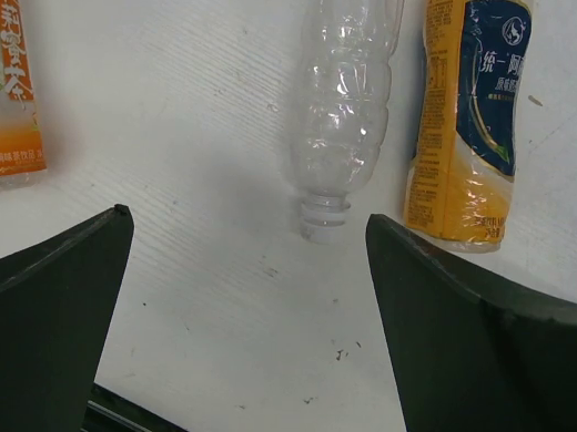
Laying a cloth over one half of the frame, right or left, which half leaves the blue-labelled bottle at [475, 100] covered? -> Right.
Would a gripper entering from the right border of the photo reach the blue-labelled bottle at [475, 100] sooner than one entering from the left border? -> Yes.
